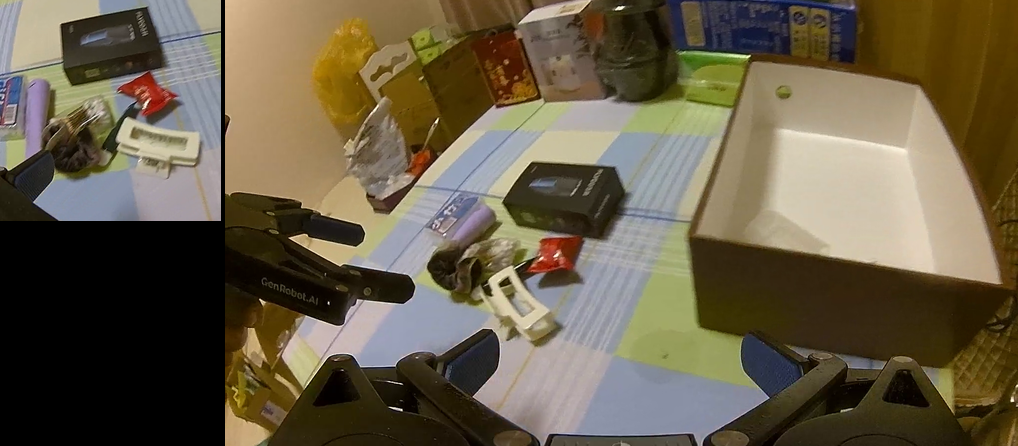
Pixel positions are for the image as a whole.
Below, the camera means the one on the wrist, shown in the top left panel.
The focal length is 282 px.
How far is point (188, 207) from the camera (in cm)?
27.4
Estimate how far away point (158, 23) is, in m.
0.430
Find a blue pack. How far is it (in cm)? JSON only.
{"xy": [5, 105], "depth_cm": 32.4}
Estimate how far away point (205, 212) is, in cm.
27.0
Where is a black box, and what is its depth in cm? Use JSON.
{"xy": [111, 45], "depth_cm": 35.3}
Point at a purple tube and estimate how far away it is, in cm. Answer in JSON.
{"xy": [38, 117], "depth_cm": 32.0}
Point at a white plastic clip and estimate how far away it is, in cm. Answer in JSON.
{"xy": [160, 143], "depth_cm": 29.5}
